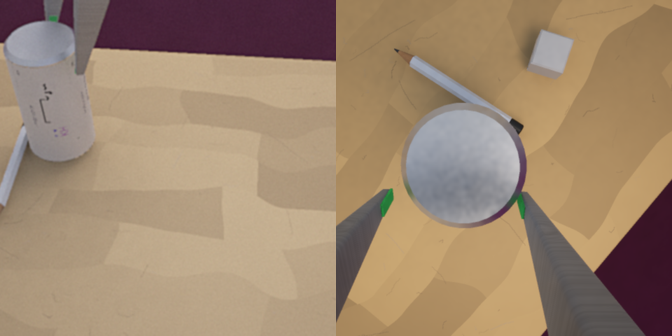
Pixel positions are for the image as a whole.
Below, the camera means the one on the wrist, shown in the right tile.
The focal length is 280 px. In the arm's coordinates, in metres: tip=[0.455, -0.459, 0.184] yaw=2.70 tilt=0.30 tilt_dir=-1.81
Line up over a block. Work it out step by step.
Block: at (550, 54)
Going straight down, the gripper lands at: (469, 172)
Error right in the image ≈ 0.066 m
Error up in the image ≈ 0.100 m
Image right, in the arm's axes = (cos(yaw), sin(yaw)) = (cos(2.70), sin(2.70)) = (-0.904, 0.427)
Image up, in the arm's axes = (-sin(yaw), cos(yaw)) = (-0.427, -0.904)
Move = error right × image right + error up × image up = 0.066 × (-0.904, 0.427) + 0.100 × (-0.427, -0.904) = (-0.102, -0.062) m
New position = tip + move = (0.455, -0.459) + (-0.102, -0.062) = (0.353, -0.521) m
Distance to move = √((-0.102)² + (-0.062)²) = 0.119 m
Lined up to begin with (within 0.02 m)? 0.119 ≥ 0.02, so no
